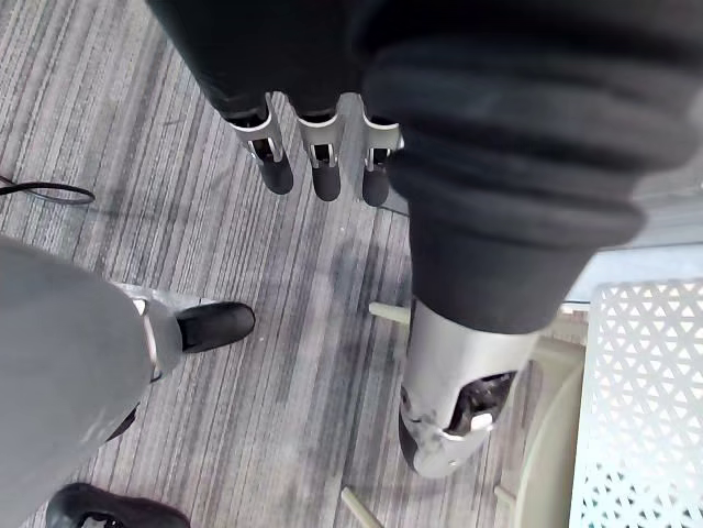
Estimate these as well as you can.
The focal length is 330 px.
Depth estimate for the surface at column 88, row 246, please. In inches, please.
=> 18.2
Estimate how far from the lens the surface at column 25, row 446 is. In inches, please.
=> 4.9
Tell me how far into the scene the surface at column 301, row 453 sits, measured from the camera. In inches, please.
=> 22.1
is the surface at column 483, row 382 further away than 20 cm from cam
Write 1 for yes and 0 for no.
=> 0
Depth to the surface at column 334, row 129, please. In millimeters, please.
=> 112
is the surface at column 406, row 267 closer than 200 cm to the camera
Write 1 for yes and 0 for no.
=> 1
